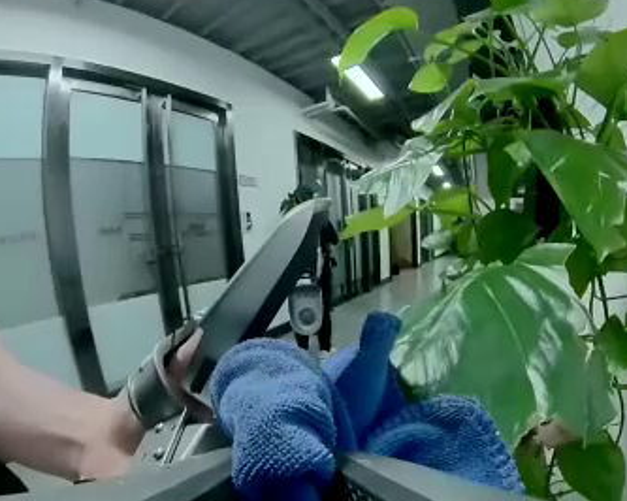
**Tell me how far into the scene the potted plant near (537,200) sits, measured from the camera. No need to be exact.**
About 42 cm.

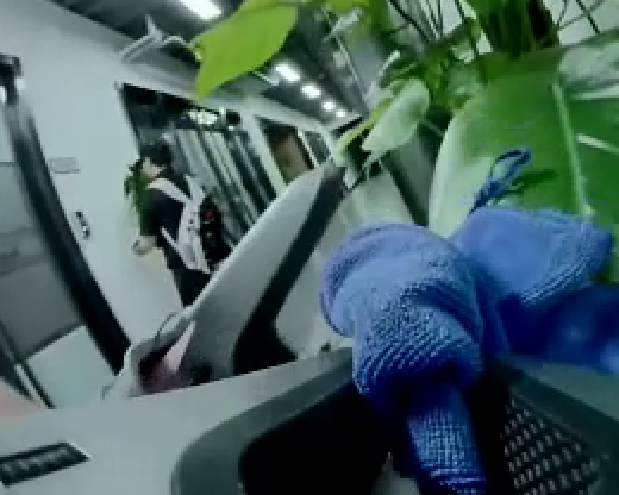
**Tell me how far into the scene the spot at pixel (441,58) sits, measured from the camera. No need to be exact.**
About 34 cm.

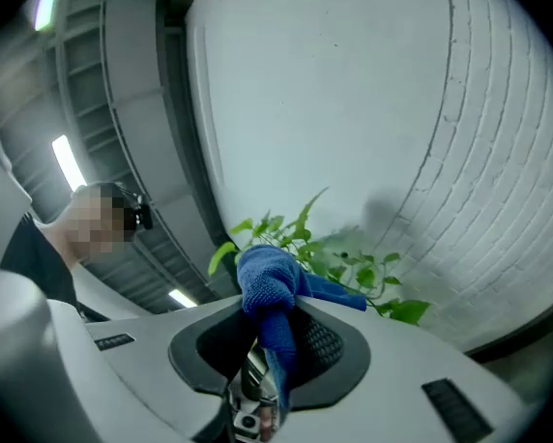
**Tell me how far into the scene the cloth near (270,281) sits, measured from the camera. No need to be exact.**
About 8 cm.

